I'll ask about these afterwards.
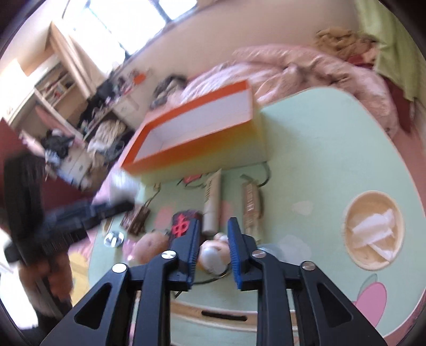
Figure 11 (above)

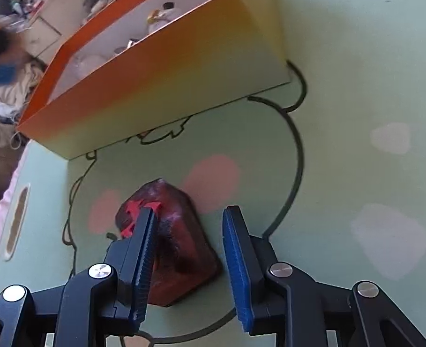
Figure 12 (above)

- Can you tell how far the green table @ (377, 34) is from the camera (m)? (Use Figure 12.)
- 0.136 m
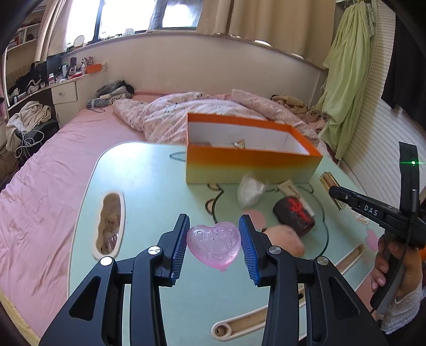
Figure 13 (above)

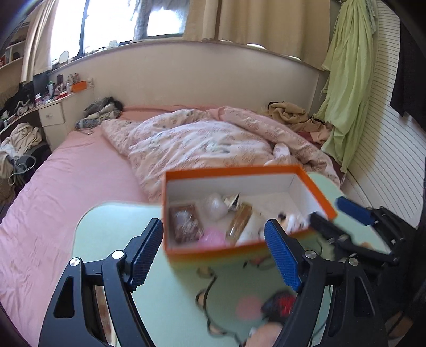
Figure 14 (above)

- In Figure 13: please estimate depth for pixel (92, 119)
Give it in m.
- 0.849 m
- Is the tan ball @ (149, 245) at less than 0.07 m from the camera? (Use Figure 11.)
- no
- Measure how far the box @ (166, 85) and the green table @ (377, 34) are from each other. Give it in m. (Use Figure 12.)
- 0.136 m
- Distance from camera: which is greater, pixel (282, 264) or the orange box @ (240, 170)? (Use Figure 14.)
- the orange box @ (240, 170)
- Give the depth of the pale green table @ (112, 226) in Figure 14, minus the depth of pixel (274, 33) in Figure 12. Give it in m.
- 0.065 m
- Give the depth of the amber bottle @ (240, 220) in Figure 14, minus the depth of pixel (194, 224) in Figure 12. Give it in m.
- 0.100 m
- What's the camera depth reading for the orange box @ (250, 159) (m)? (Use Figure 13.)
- 0.229 m
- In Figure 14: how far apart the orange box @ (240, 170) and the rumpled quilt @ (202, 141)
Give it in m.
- 0.211 m
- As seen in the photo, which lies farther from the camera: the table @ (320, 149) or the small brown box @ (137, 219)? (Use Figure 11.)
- the small brown box
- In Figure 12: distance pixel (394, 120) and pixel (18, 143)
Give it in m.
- 1.887 m
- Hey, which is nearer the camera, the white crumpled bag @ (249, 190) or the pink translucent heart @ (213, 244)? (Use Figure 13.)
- the pink translucent heart
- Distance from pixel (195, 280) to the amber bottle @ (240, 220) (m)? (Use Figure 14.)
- 0.111 m
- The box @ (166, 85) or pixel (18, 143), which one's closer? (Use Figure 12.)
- the box @ (166, 85)
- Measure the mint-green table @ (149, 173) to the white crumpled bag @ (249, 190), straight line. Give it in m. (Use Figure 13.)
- 0.158 m
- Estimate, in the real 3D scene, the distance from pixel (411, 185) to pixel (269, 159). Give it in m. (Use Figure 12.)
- 0.073 m
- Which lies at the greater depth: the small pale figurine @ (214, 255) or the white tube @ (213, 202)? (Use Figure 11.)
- the white tube
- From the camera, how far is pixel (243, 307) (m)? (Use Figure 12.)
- 0.076 m
